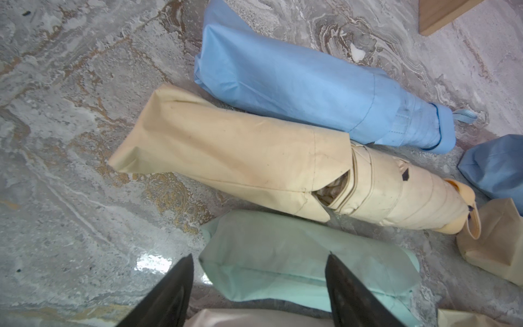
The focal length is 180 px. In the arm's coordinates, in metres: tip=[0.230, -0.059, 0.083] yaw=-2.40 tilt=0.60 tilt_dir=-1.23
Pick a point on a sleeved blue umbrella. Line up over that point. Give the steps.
Sleeved blue umbrella: pixel (274, 78)
Going straight down, the gripper lands at: (251, 249)
Offset right in the image: about 0.017 m
Offset up in the image: about 0.108 m
Image right, in the arm's axes = (cos(yaw), sin(yaw)) = (cos(-2.40), sin(-2.40)) = (-0.737, -0.675)
Image up, in the arm's axes = (-sin(yaw), cos(yaw)) = (0.675, -0.737)
Move = offset right * image right + offset up * image up = 0.017 * (-0.737, -0.675) + 0.108 * (0.675, -0.737) = (0.060, -0.091) m
Target = tip + move = (0.230, -0.059) + (0.060, -0.091) = (0.290, -0.150) m
Length of the move = sqrt(0.060^2 + (-0.091)^2) = 0.109 m
Lined up before moving (within 0.02 m)? 0.109 >= 0.02, so no
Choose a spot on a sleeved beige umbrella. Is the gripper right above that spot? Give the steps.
Sleeved beige umbrella: pixel (297, 168)
Going straight down, the gripper lands at: (251, 249)
Offset right in the image: about 0.035 m
Offset up in the image: about 0.048 m
Image right, in the arm's axes = (cos(yaw), sin(yaw)) = (cos(-2.40), sin(-2.40)) = (-0.737, -0.675)
Image up, in the arm's axes = (-sin(yaw), cos(yaw)) = (0.675, -0.737)
Move = offset right * image right + offset up * image up = 0.035 * (-0.737, -0.675) + 0.048 * (0.675, -0.737) = (0.007, -0.059) m
Target = tip + move = (0.230, -0.059) + (0.007, -0.059) = (0.237, -0.118) m
Length of the move = sqrt(0.007^2 + (-0.059)^2) = 0.059 m
Lined up (within 0.02 m)? 0.059 >= 0.02, so no
